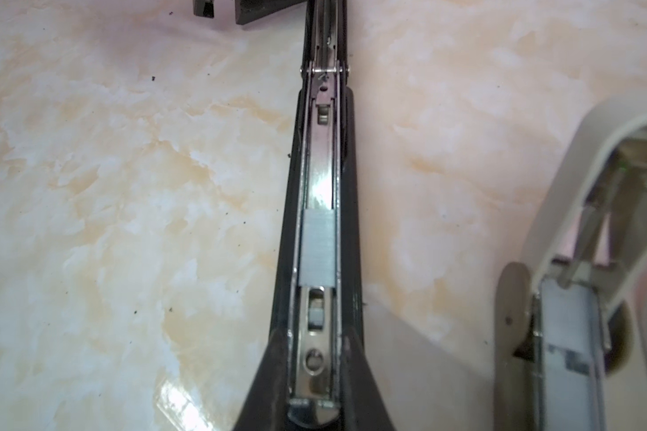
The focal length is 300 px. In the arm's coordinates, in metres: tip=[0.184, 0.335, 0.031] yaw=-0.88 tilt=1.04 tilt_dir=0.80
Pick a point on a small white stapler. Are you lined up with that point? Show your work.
Small white stapler: at (646, 153)
Where the gripper would land, going straight down: (307, 345)
Error right in the image ≈ 0.084 m
Error up in the image ≈ 0.031 m
Image right, in the arm's axes = (cos(yaw), sin(yaw)) = (cos(-0.88), sin(-0.88)) = (0.637, -0.771)
Image up, in the arm's axes = (-sin(yaw), cos(yaw)) = (0.771, 0.637)
Move = error right × image right + error up × image up = 0.084 × (0.637, -0.771) + 0.031 × (0.771, 0.637) = (0.077, -0.045) m
Target = tip + move = (0.184, 0.335) + (0.077, -0.045) = (0.261, 0.290) m
Distance to move = √(0.077² + (-0.045)²) = 0.089 m
Lined up (within 0.02 m)? 0.089 ≥ 0.02, so no
